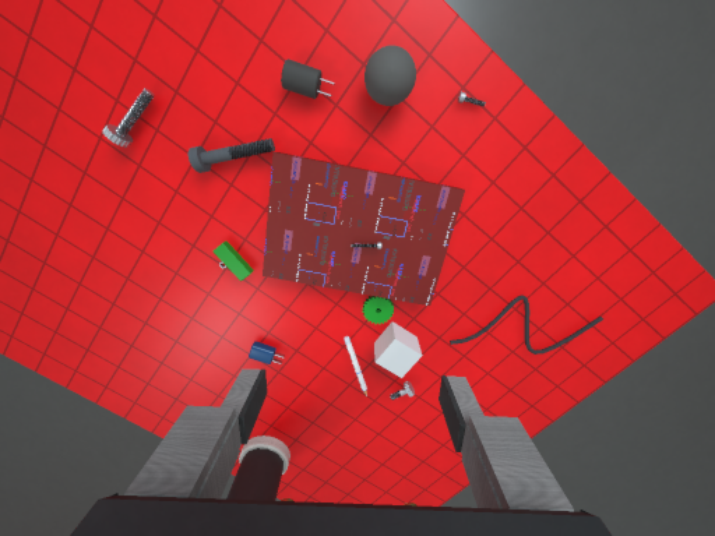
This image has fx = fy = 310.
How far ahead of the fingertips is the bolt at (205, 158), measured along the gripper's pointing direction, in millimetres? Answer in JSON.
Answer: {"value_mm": 267}
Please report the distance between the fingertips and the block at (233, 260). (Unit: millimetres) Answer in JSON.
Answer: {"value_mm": 328}
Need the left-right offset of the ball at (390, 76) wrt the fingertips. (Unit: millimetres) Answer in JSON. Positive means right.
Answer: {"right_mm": 33}
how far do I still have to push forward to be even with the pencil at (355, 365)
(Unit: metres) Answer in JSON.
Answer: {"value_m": 0.287}
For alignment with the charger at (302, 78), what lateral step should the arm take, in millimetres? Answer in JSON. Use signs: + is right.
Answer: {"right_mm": -62}
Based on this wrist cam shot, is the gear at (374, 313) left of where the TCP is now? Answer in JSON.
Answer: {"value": false}
